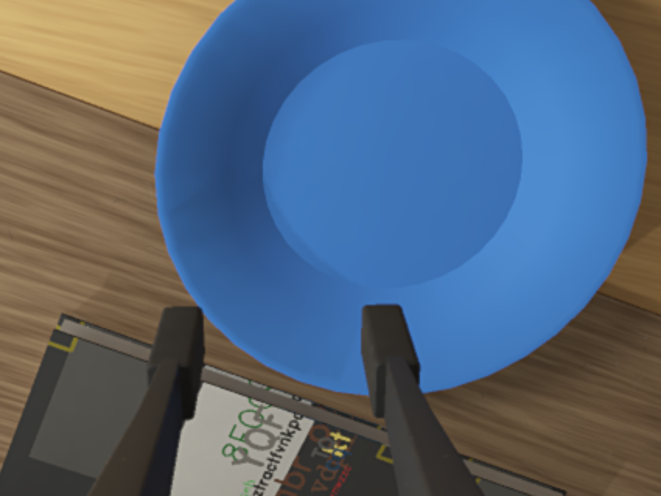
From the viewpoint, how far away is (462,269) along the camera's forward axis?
30.4cm

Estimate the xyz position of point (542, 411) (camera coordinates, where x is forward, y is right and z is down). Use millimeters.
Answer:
(340, 89, 69)

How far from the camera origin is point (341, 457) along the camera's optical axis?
324mm

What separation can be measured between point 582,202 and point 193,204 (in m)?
0.141

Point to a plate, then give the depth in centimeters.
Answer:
(402, 156), 28.4 centimeters

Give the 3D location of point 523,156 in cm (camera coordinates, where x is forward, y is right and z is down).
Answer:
(28.8, 7.1, -3.4)

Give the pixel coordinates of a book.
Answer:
(227, 464)

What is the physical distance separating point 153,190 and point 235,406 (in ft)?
0.304

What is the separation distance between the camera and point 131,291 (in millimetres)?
301

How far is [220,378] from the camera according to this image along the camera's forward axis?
0.315 metres

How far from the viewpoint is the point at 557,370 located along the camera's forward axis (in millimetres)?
332

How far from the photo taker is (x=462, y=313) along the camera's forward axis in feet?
0.999

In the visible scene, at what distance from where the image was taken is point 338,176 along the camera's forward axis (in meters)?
0.285

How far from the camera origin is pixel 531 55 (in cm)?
26.6
